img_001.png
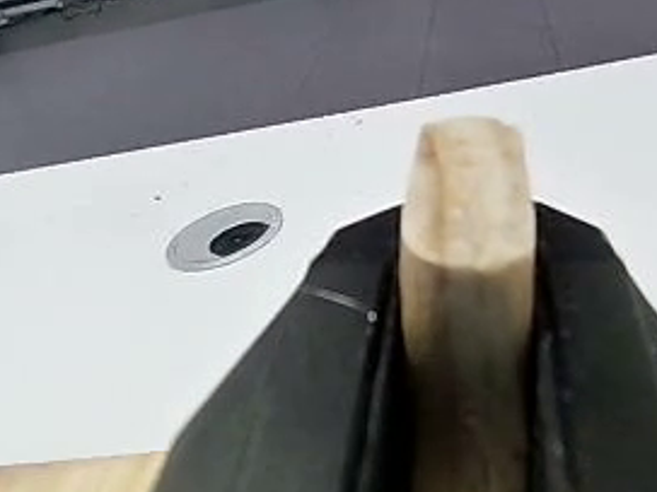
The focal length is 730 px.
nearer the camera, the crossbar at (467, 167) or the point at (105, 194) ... The crossbar at (467, 167).
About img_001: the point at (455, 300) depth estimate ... 6.8 cm.
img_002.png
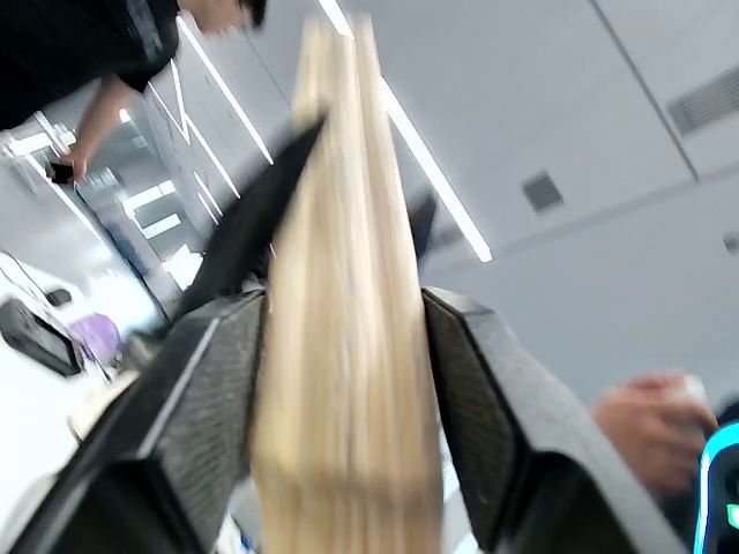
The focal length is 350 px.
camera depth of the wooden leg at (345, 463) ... 6.9 cm.
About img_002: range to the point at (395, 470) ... 6.9 cm.
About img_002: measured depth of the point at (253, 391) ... 8.4 cm.
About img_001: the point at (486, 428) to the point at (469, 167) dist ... 2.6 cm.
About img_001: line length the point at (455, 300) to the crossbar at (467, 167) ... 1.6 cm.
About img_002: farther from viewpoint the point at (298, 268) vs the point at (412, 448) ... The point at (298, 268).
